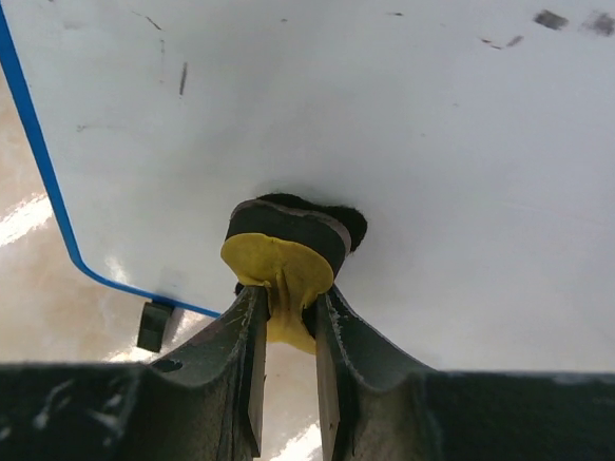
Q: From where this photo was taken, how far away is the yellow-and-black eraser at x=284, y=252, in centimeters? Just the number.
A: 11.8
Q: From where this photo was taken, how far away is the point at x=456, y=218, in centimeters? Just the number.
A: 13.7
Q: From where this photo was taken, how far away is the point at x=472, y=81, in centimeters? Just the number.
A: 10.2
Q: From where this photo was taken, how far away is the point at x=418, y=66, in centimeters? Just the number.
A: 10.1
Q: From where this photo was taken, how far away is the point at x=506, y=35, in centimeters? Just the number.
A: 9.3
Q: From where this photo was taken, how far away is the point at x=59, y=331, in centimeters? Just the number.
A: 22.9
